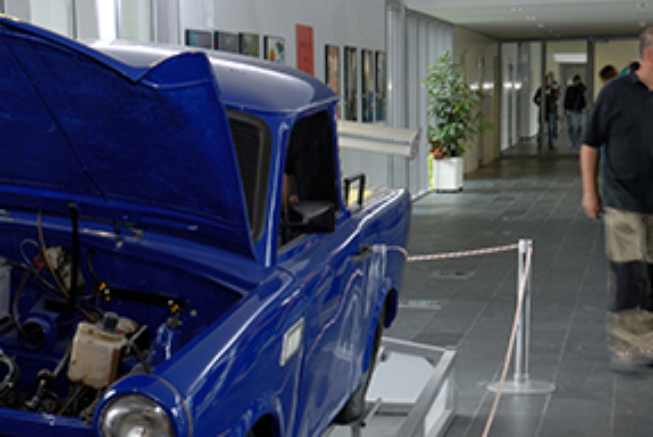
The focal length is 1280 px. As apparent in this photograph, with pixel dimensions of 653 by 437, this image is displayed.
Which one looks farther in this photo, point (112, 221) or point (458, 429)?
point (458, 429)

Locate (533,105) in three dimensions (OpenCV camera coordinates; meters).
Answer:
(5.75, -3.12, 36.92)

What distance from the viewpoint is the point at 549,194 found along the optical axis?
19408 mm

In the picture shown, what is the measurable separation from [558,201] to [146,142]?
15232mm

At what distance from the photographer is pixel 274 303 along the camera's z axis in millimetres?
3503

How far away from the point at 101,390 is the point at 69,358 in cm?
18

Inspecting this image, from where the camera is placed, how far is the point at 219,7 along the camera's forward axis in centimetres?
1117

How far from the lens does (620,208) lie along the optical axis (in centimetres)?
700

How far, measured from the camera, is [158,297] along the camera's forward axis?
3755mm

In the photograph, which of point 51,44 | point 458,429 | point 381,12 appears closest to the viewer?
point 51,44

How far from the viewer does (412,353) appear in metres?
6.17

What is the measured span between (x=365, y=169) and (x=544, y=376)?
8084 mm

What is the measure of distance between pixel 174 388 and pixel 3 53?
1109 mm

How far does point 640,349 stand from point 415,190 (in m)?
12.3

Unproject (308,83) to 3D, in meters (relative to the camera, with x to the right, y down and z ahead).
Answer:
(-0.07, -0.47, 4.53)

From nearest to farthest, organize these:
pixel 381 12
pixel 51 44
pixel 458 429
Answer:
1. pixel 51 44
2. pixel 458 429
3. pixel 381 12

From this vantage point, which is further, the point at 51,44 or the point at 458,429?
the point at 458,429

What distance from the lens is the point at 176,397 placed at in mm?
2883

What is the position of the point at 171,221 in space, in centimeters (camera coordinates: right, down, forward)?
(-46, 1, 378)

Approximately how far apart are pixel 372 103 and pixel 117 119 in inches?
535

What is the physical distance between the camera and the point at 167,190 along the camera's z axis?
12.1 feet

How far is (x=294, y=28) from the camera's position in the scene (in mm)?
13605

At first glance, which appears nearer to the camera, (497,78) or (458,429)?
(458,429)
